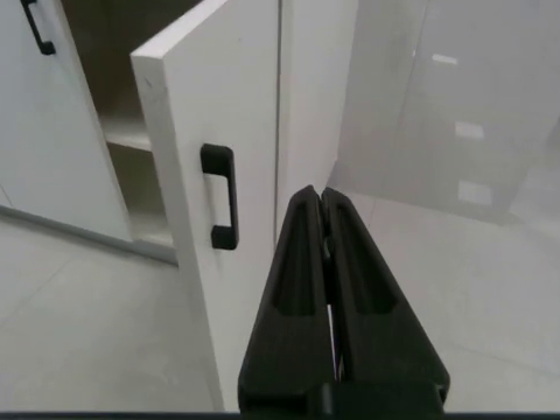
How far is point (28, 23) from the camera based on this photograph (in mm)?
655

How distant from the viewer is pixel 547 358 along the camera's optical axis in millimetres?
877

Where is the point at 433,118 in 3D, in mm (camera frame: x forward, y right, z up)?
(1079, 445, 267)

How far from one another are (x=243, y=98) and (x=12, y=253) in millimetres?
1053

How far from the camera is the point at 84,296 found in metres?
0.98

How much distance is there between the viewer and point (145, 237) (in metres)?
0.98

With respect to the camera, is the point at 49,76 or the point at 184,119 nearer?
the point at 184,119

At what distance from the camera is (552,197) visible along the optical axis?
128.6cm

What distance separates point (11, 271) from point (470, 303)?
1248mm

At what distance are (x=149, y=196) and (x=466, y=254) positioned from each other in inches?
37.07

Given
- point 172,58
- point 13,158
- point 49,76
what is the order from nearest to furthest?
1. point 172,58
2. point 49,76
3. point 13,158

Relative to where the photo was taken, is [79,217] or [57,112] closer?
[57,112]

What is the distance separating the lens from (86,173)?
890mm

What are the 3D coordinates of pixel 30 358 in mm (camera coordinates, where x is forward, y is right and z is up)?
(865, -566, -338)

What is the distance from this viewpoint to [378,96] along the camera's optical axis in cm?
108.9

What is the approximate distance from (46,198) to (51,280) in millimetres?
220

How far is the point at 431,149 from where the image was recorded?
3.748ft

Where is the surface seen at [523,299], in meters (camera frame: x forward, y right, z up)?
(0.997, 0.662, -0.244)

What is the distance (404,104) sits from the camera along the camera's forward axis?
3.544 ft

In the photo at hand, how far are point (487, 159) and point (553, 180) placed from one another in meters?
0.47

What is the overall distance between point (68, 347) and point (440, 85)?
1.15 m

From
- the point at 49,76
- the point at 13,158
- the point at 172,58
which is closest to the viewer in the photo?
the point at 172,58

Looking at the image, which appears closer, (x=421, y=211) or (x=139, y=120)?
(x=139, y=120)
